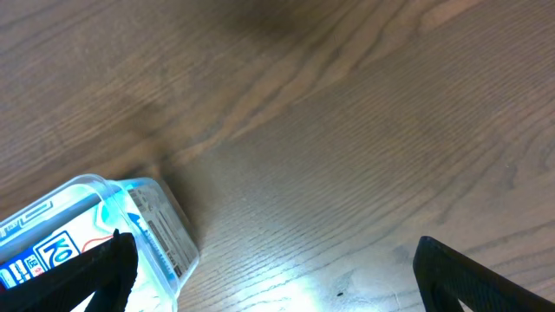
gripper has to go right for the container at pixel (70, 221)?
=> no
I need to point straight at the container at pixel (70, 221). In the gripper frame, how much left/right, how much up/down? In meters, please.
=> left: 0.206 and down: 0.106
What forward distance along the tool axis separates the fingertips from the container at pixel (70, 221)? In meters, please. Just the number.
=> 0.154
